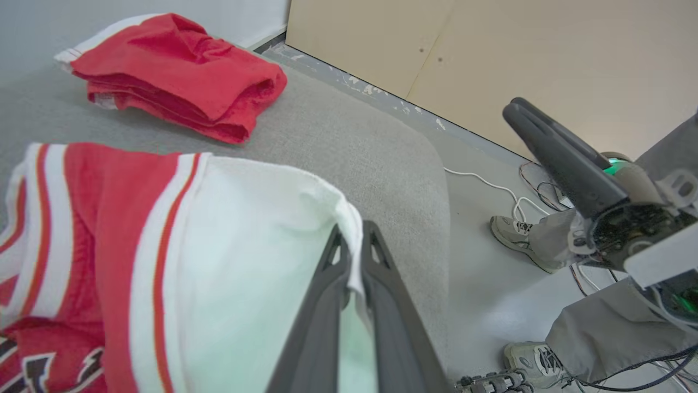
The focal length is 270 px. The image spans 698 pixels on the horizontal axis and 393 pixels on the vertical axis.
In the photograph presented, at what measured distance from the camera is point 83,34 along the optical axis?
387 mm

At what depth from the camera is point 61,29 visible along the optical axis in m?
0.359

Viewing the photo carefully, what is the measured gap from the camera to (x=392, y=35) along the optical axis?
1052mm

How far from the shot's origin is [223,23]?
2.232ft

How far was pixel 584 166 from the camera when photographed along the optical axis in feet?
0.561

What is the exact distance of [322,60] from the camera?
1.229 m

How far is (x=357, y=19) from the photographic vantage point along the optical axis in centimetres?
107.3
